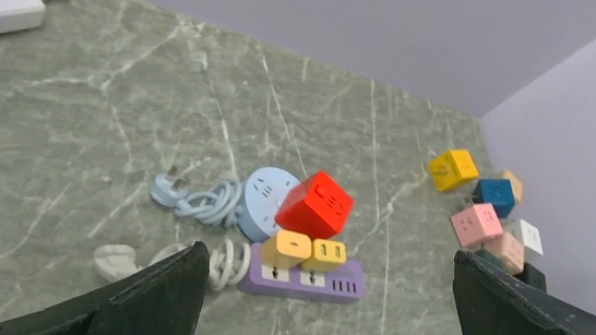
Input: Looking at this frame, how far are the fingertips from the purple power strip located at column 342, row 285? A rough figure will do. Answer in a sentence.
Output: The separation between the fingertips and the purple power strip located at column 342, row 285 measures 15 in.
